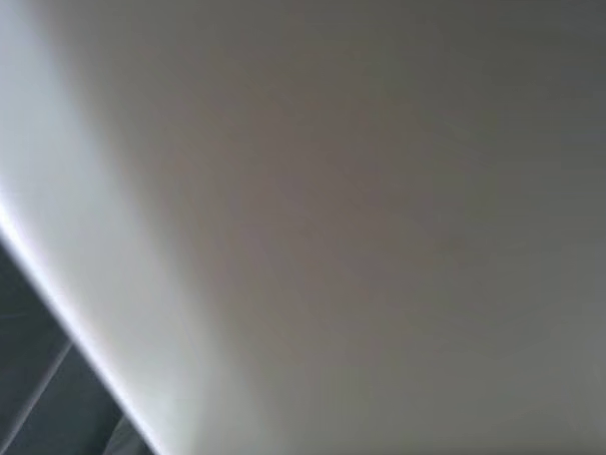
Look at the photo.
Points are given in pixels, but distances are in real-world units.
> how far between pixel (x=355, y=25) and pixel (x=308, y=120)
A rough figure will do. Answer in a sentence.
The segment joining pixel (x=355, y=25) and pixel (x=308, y=120) has a length of 1cm.
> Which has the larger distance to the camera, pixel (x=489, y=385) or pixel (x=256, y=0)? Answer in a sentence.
Of pixel (x=489, y=385) and pixel (x=256, y=0), the one farther from the camera is pixel (x=489, y=385).
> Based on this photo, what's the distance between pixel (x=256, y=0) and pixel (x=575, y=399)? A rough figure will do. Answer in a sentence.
The real-world distance between pixel (x=256, y=0) and pixel (x=575, y=399) is approximately 7cm.
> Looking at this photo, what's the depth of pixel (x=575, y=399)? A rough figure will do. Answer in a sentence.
The distance between the lens and pixel (x=575, y=399) is 6cm.
